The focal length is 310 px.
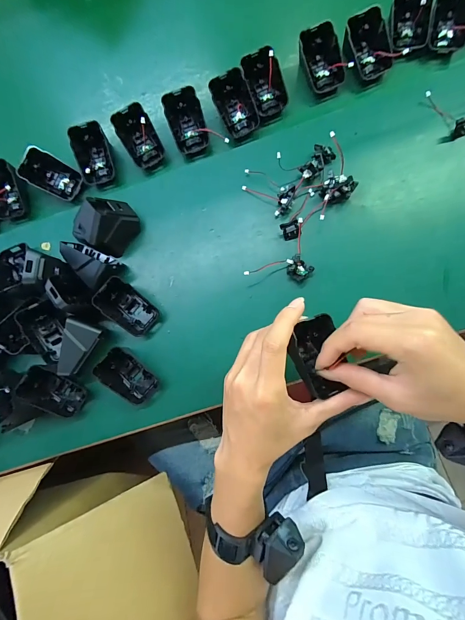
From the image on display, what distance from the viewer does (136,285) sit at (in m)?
0.390

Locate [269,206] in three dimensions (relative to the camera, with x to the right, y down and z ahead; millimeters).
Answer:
(46, -127, 378)

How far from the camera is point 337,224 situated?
371mm

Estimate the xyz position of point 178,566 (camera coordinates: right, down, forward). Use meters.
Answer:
(-0.069, 0.327, 0.391)

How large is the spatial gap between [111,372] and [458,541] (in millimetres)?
377

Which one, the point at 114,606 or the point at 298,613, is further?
the point at 114,606

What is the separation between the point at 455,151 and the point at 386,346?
306 millimetres

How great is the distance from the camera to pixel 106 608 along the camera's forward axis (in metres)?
0.342

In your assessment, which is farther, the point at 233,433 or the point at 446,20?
the point at 446,20

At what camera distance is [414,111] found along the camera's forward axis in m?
0.375

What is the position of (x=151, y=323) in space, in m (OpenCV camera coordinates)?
(-0.098, 0.016, 0.372)

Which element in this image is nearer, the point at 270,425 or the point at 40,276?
the point at 270,425

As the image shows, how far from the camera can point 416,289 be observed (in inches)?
14.06

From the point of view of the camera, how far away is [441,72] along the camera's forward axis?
0.384m

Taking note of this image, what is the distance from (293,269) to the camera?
0.354 metres

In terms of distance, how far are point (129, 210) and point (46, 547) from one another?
14.98 inches

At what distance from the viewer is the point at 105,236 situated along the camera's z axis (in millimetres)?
353

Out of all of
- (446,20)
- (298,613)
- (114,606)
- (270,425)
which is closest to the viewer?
(270,425)

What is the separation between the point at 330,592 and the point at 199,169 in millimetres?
500

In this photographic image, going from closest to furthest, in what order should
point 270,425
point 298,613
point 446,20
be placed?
point 270,425
point 298,613
point 446,20

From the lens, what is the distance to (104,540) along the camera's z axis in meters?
0.363

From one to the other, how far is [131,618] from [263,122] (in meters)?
0.616

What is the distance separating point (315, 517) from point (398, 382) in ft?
0.797
